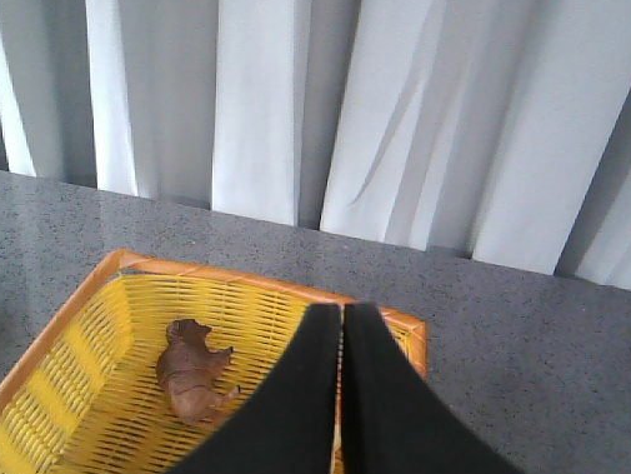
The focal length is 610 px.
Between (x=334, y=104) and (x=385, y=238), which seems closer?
(x=334, y=104)

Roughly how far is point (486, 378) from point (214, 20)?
44.0cm

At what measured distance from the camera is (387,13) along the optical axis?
54.7 cm

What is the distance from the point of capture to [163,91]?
0.667 metres

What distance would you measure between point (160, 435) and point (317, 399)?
447 mm

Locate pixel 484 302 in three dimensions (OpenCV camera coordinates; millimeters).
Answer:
(184, 71, 670)

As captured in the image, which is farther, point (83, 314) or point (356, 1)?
point (356, 1)

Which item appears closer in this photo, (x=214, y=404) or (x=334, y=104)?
(x=214, y=404)

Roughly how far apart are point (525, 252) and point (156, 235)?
16.40 inches

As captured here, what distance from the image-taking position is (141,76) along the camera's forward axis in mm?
643

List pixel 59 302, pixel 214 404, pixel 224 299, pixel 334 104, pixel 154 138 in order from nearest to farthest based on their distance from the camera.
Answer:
1. pixel 214 404
2. pixel 224 299
3. pixel 59 302
4. pixel 334 104
5. pixel 154 138

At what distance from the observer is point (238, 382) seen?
20.82 inches

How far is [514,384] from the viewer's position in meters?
0.589

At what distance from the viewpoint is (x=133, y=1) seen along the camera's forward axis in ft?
1.940

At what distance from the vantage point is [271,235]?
71.2cm

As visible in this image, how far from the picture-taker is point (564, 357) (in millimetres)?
624

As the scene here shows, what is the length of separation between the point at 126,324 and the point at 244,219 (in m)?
0.221

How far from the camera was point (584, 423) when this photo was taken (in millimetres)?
565

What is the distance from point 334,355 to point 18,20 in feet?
2.185

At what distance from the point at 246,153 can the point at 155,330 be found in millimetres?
222

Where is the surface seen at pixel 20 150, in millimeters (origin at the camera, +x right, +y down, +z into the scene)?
(-339, -100, 724)

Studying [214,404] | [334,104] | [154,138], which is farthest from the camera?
[154,138]

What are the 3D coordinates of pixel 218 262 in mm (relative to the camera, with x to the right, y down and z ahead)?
(-105, 26, 670)
